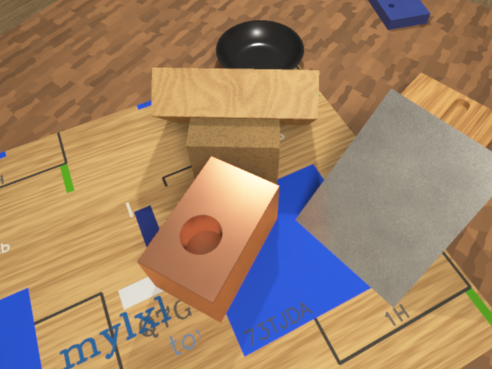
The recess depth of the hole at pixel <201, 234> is 3.2 cm.
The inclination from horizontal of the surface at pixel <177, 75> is 36°.
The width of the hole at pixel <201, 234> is 3.5 cm.
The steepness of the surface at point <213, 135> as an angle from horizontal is 0°.
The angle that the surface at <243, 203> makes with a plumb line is 90°.
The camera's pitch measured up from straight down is 30°.
